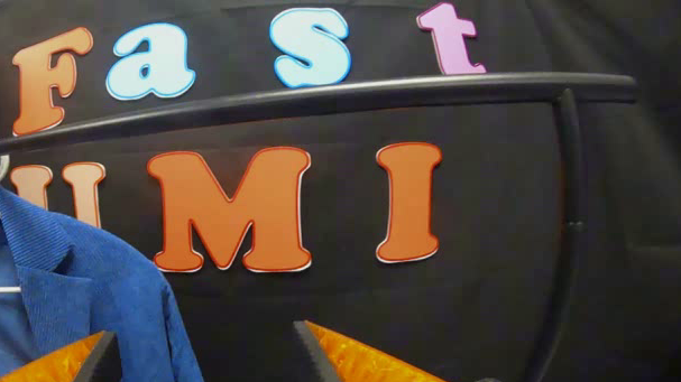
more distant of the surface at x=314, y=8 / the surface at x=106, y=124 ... surface at x=314, y=8
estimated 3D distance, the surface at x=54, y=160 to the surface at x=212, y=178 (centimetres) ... 42
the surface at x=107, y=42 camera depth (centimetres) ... 72
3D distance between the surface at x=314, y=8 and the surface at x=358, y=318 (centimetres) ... 89
